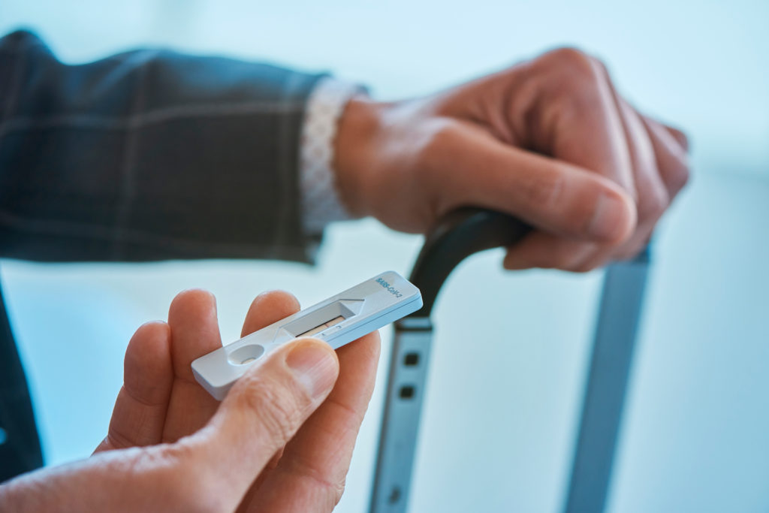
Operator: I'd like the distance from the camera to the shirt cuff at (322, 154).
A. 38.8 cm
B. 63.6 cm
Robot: A.
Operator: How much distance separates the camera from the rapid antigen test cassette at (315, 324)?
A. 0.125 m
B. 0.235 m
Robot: B.
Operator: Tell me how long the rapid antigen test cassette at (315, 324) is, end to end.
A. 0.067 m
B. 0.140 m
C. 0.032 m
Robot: A.
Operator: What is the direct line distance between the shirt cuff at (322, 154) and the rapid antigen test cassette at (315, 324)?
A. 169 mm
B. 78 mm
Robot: A.
